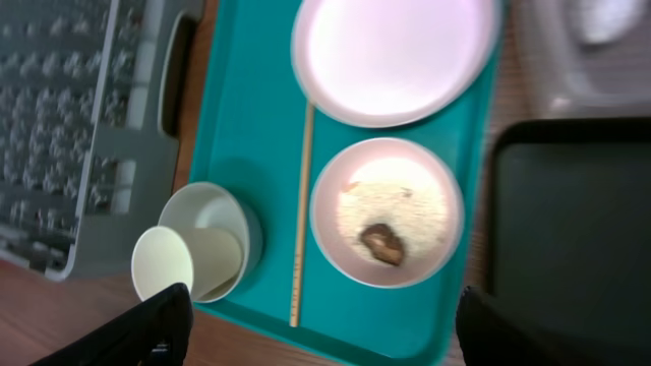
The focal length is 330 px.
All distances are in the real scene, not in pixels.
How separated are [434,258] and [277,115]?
21.8 cm

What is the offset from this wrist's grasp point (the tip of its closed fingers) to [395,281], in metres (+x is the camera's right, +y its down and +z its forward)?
(0.059, 0.046, 0.174)

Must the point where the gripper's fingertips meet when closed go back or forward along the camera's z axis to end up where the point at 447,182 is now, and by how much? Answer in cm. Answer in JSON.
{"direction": "forward", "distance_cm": 15.5}

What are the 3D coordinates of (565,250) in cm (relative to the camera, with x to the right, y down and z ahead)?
(18.9, 5.4, 25.6)

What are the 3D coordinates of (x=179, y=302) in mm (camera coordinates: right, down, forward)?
(-39, 33, 88)

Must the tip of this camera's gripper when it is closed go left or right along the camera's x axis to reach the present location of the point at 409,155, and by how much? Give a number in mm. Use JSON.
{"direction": "right", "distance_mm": 71}

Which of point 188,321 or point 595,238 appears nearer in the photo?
point 188,321

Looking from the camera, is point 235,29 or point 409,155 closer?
point 409,155

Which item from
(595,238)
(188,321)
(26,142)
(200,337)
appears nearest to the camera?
(188,321)

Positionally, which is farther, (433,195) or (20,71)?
(20,71)

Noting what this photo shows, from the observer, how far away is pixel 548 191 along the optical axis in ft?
0.86

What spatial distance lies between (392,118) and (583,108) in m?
0.15

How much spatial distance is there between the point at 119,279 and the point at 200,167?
0.669 feet

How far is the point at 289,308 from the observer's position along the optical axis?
1.117ft

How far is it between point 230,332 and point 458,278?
0.831ft

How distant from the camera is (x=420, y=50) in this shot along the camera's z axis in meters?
0.30

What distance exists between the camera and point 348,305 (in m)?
0.32

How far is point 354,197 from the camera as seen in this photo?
0.30 m

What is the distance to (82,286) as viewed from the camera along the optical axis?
468 millimetres

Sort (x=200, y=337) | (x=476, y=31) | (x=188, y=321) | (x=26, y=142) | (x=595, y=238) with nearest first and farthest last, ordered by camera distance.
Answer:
1. (x=188, y=321)
2. (x=595, y=238)
3. (x=476, y=31)
4. (x=200, y=337)
5. (x=26, y=142)

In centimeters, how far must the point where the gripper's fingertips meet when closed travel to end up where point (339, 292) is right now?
23.9

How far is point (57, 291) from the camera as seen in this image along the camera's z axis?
0.49 m

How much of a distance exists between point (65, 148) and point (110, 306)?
234 millimetres

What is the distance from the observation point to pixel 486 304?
79 millimetres

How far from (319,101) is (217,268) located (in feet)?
0.61

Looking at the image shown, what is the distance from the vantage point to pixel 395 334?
300mm

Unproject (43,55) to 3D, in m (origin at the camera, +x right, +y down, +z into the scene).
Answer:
(-0.428, -0.193, 0.500)
